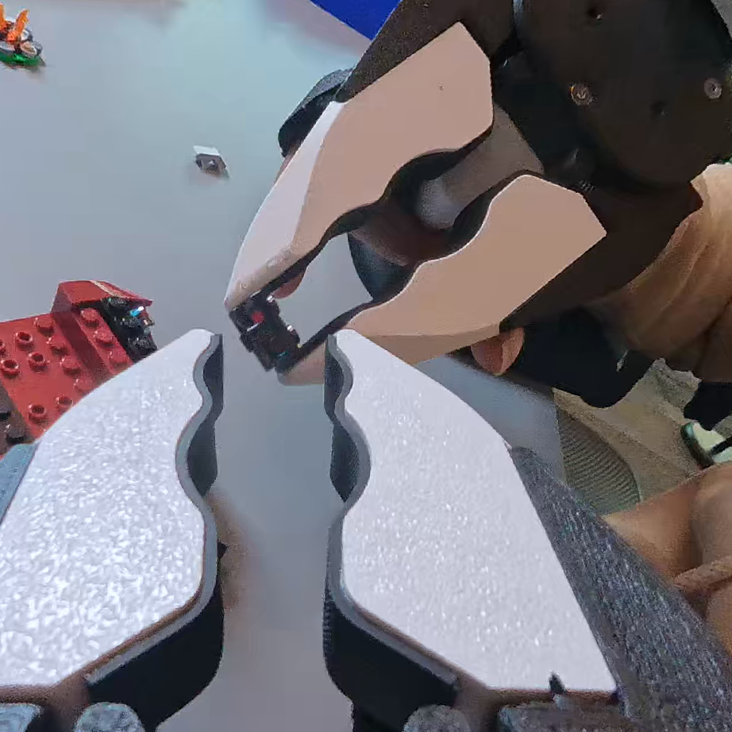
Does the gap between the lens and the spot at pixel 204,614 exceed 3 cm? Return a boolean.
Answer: true
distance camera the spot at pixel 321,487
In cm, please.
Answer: 23.3 cm
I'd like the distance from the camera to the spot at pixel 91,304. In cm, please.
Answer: 17.8 cm
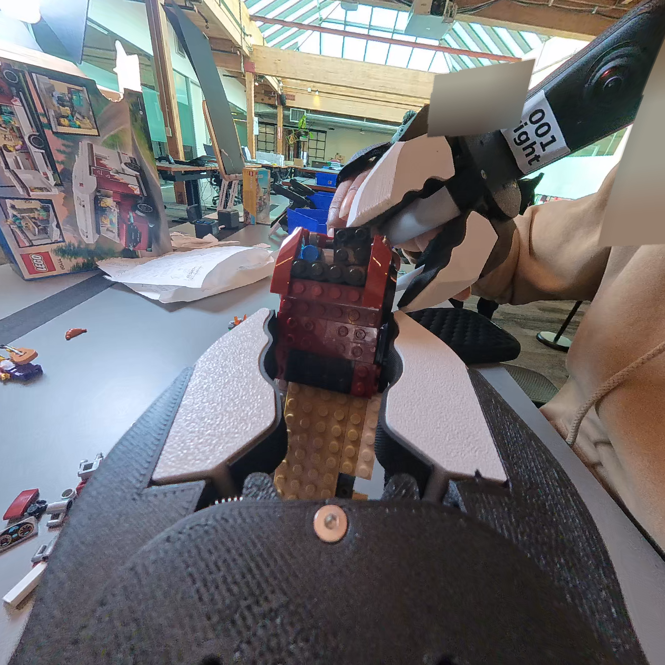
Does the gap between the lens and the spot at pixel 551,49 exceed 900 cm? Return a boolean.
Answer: false
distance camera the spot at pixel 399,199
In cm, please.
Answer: 12.6 cm
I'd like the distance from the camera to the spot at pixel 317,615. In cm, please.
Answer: 4.0 cm
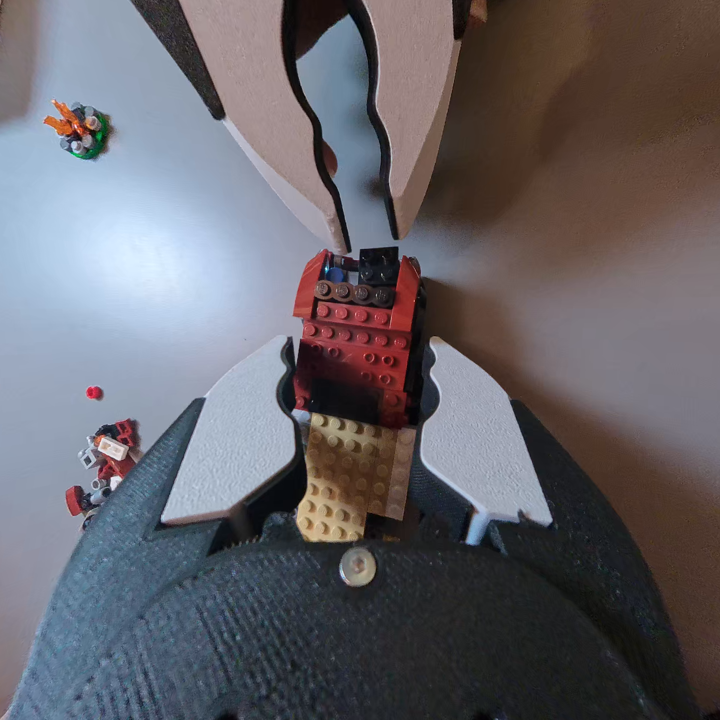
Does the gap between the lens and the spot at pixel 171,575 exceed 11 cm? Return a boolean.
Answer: false
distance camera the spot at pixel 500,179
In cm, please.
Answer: 14.4 cm
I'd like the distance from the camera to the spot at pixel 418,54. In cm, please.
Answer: 8.3 cm
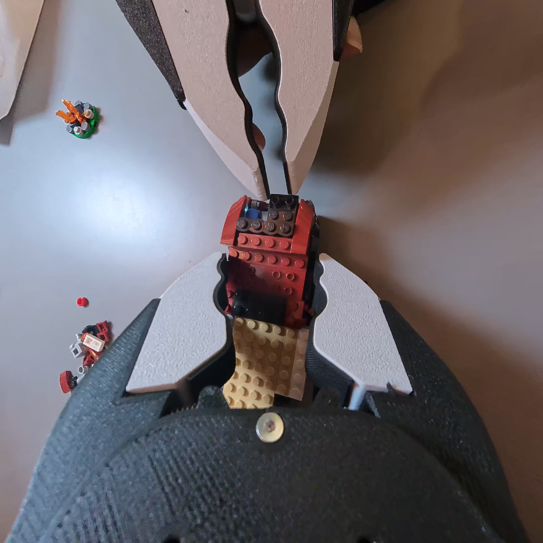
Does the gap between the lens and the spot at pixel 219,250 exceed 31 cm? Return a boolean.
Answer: false
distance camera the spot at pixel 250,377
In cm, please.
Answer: 13.2 cm
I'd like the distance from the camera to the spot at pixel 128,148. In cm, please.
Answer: 19.9 cm
